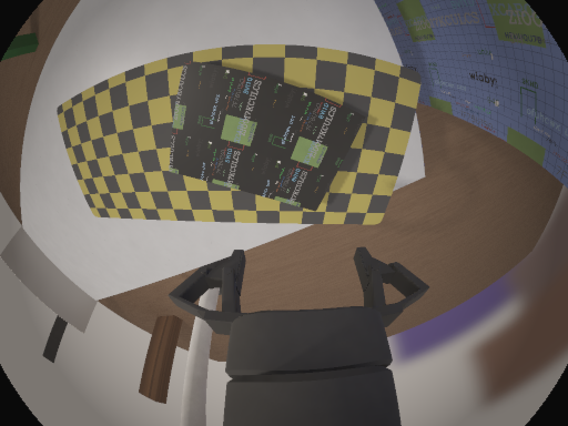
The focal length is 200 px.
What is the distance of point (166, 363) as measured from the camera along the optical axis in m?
1.70

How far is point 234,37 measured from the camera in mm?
175

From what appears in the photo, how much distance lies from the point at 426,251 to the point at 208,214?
1.82 metres

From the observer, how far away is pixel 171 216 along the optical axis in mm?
347

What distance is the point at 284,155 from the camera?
25.0 centimetres

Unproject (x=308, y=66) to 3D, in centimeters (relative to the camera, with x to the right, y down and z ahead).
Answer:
(3.1, -18.4, 20.3)

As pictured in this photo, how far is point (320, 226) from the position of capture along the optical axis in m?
1.23

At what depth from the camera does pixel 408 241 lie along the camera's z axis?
1350 mm

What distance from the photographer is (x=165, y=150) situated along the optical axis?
0.27 meters

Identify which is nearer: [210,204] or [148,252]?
[210,204]

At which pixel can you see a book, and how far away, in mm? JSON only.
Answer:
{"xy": [259, 134], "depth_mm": 232}

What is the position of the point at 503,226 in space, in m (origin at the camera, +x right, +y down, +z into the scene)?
(2.604, 0.165, 1.338)

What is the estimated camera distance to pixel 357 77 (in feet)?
0.68

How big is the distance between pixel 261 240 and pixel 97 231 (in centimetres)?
46.5

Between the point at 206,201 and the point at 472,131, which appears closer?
the point at 206,201

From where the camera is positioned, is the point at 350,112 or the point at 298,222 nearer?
the point at 350,112

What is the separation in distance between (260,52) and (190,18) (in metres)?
0.11

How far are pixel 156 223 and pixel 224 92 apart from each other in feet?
0.98
